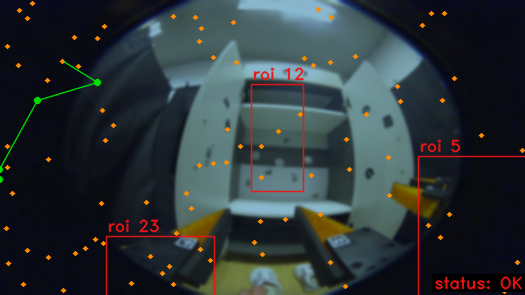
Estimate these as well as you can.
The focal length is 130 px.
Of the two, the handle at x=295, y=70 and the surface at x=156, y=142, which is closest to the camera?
the handle at x=295, y=70
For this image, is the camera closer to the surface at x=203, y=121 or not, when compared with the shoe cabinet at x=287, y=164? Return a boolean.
true
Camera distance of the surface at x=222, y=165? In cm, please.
33.1 cm
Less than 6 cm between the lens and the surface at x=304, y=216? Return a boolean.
false
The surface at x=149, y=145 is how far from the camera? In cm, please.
67.2 cm
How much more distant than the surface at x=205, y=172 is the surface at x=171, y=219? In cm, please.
43.7 cm
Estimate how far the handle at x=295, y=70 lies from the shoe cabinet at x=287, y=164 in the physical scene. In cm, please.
54.4 cm
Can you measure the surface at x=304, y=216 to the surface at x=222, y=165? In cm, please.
26.3 cm
